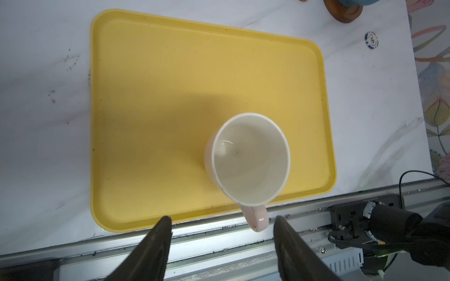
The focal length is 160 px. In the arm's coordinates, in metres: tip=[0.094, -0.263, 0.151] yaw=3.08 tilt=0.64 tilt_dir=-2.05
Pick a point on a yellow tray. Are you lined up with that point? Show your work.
Yellow tray: at (145, 97)
Going straight down, the gripper lands at: (192, 185)
Offset right in the picture ≈ -0.067 m
Offset up in the picture ≈ 0.116 m
Picture right, in the arm's axes = (cos(yaw), sin(yaw)) = (cos(3.08), sin(3.08)) = (-0.998, 0.062)
Picture up, in the arm's axes = (-sin(yaw), cos(yaw)) = (-0.062, -0.998)
Move = offset right × picture right + offset up × picture up = -0.067 × (-0.998, 0.062) + 0.116 × (-0.062, -0.998) = (0.060, -0.120) m
New position = tip + move = (0.094, -0.263) + (0.060, -0.120) = (0.154, -0.383) m
Length of the move = √(0.060² + (-0.120)²) = 0.134 m
Lined up (within 0.02 m)? 0.134 ≥ 0.02, so no
